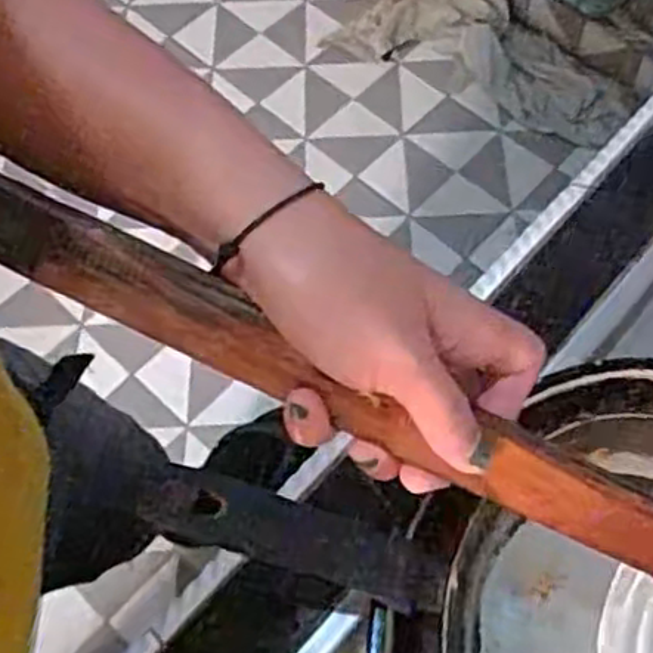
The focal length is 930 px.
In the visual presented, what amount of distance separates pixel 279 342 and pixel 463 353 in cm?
6.7

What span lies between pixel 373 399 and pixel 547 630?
0.776 feet

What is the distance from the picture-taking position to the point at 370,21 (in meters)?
1.856

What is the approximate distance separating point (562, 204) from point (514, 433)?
0.338 metres

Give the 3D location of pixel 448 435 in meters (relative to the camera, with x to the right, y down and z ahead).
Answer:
(0.044, 0.038, 0.332)

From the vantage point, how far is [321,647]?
523 mm

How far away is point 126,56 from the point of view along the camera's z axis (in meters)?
0.323

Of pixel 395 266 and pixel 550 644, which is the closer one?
pixel 395 266

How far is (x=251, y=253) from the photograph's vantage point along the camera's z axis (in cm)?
31.0

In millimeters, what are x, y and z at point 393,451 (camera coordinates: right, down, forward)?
(26, 46, 355)

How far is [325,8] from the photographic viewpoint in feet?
6.381

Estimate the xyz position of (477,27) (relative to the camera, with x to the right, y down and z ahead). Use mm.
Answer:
(308, -609, 1822)

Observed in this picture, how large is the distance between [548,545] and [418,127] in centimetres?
129.9

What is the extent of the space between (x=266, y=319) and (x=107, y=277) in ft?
0.185

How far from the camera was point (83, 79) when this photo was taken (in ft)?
1.040

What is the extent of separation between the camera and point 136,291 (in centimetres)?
32.9

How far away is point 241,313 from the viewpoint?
332 mm

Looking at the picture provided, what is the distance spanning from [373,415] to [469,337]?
46 mm

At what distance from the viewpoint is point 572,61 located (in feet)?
5.716
